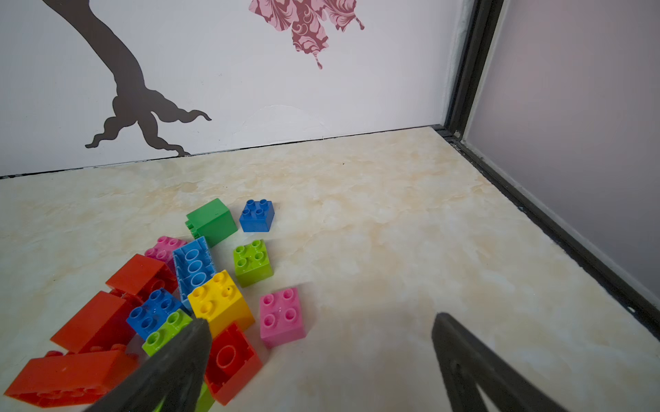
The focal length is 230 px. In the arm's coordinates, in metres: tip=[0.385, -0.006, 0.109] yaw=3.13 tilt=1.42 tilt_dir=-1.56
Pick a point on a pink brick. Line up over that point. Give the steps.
Pink brick: at (280, 313)
Spot straight below the gripper: (336, 410)
Offset right in the image ≈ -0.042 m
Offset up in the image ≈ 0.053 m
Image right, in the arm's axes = (cos(yaw), sin(yaw)) = (cos(3.13), sin(3.13)) = (-1.000, 0.012)
Image up, in the arm's axes = (-sin(yaw), cos(yaw)) = (-0.012, -1.000)
Move = offset right · image right + offset up · image up = -0.042 · (-1.000, 0.012) + 0.053 · (-0.012, -1.000) = (0.041, -0.054) m
New position = tip + move = (0.385, -0.006) + (0.041, -0.054) = (0.426, -0.060) m
Distance to move = √(0.041² + (-0.054)²) = 0.068 m
Lined up to begin with (within 0.02 m)? 0.068 ≥ 0.02, so no
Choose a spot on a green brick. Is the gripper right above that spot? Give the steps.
Green brick: at (209, 222)
Spot straight below the gripper: (336, 410)
Offset right in the image ≈ -0.131 m
Offset up in the image ≈ 0.142 m
Image right, in the arm's axes = (cos(yaw), sin(yaw)) = (cos(3.13), sin(3.13)) = (-1.000, 0.012)
Image up, in the arm's axes = (-sin(yaw), cos(yaw)) = (-0.012, -1.000)
Move = offset right · image right + offset up · image up = -0.131 · (-1.000, 0.012) + 0.142 · (-0.012, -1.000) = (0.129, -0.144) m
New position = tip + move = (0.385, -0.006) + (0.129, -0.144) = (0.514, -0.150) m
Distance to move = √(0.129² + (-0.144)²) = 0.193 m
Lined up (within 0.02 m)? 0.193 ≥ 0.02, so no
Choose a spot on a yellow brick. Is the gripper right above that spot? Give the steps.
Yellow brick: at (216, 299)
Spot straight below the gripper: (336, 410)
Offset right in the image ≈ -0.089 m
Offset up in the image ≈ 0.054 m
Image right, in the arm's axes = (cos(yaw), sin(yaw)) = (cos(3.13), sin(3.13)) = (-1.000, 0.012)
Image up, in the arm's axes = (-sin(yaw), cos(yaw)) = (-0.012, -1.000)
Move = offset right · image right + offset up · image up = -0.089 · (-1.000, 0.012) + 0.054 · (-0.012, -1.000) = (0.088, -0.055) m
New position = tip + move = (0.385, -0.006) + (0.088, -0.055) = (0.473, -0.061) m
Distance to move = √(0.088² + (-0.055)²) = 0.104 m
Lined up (within 0.02 m)? 0.104 ≥ 0.02, so no
